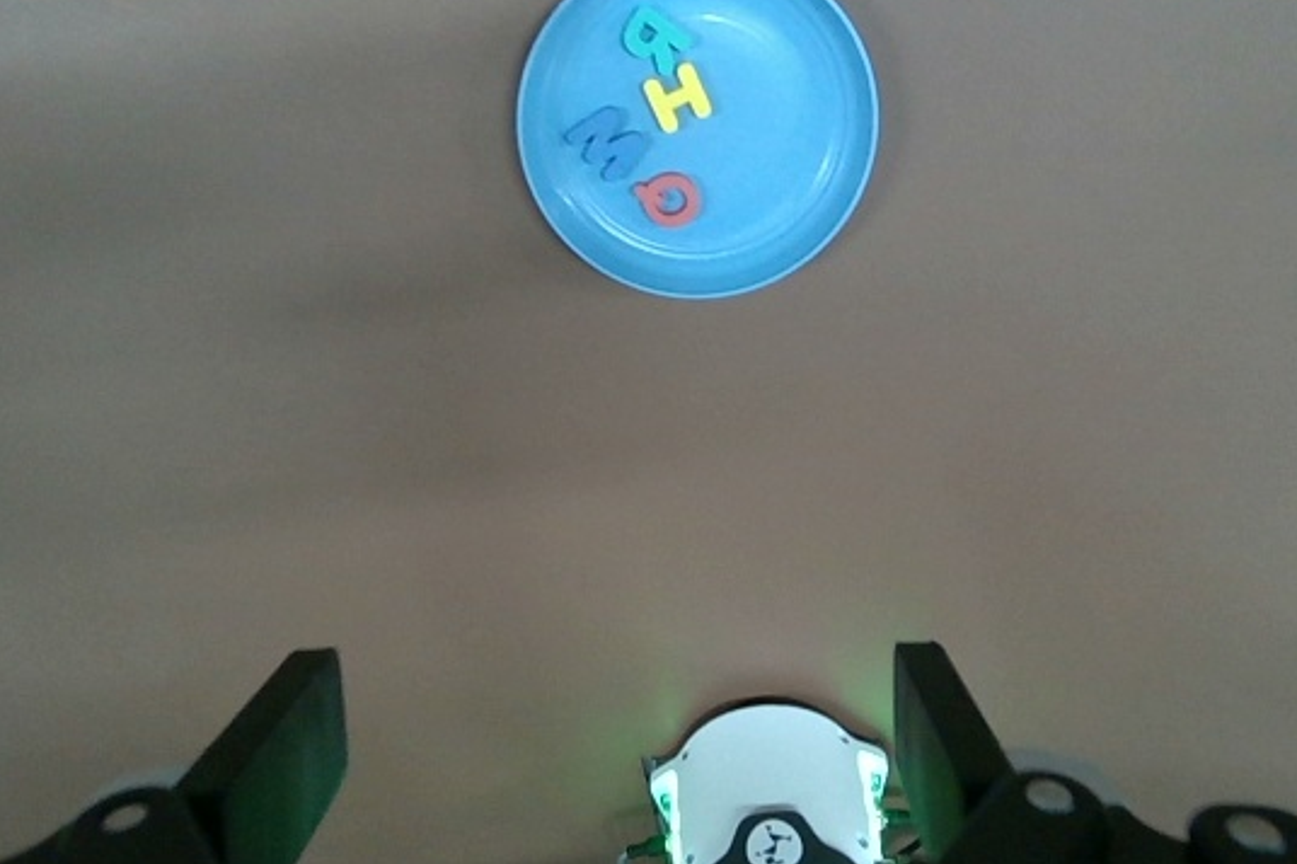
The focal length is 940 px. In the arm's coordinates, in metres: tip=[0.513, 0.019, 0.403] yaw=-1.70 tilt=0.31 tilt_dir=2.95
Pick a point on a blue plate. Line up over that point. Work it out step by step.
Blue plate: at (695, 105)
Going straight down, the gripper lands at: (668, 131)
Offset right in the image ≈ 0.015 m
Offset up in the image ≈ 0.015 m
Image right, in the arm's axes = (cos(yaw), sin(yaw)) = (cos(-1.70), sin(-1.70)) = (-0.129, -0.992)
Image up, in the arm's axes = (-sin(yaw), cos(yaw)) = (0.992, -0.129)
Move = offset right × image right + offset up × image up = 0.015 × (-0.129, -0.992) + 0.015 × (0.992, -0.129) = (0.013, -0.017) m
Target = tip + move = (0.513, 0.019) + (0.013, -0.017) = (0.526, 0.002) m
Distance to move = √(0.013² + (-0.017)²) = 0.021 m
Lined up already (within 0.02 m)? 0.021 ≥ 0.02, so no
